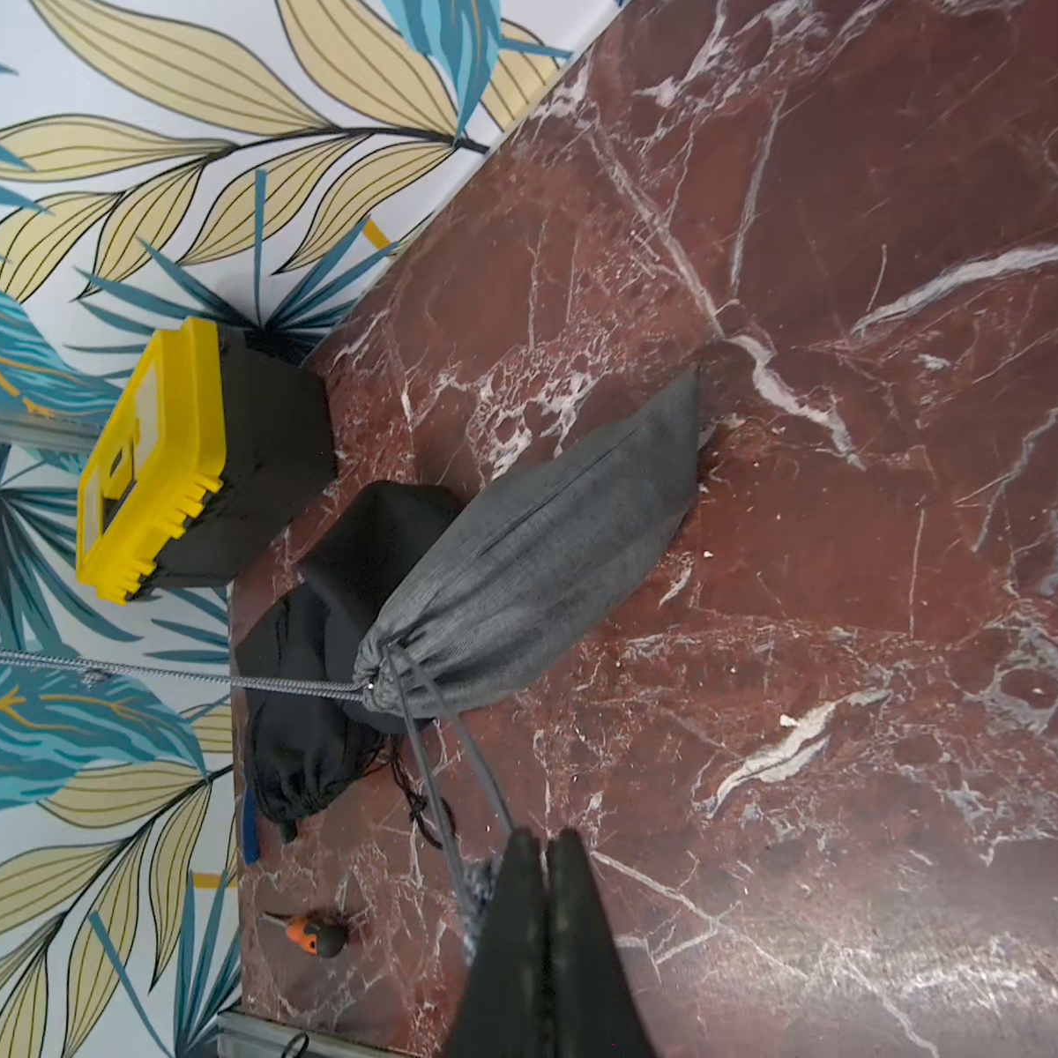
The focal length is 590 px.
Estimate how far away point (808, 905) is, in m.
0.32
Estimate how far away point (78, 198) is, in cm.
56.1
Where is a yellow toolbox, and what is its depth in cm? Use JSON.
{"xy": [212, 460], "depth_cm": 57.5}
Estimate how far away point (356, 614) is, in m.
0.44
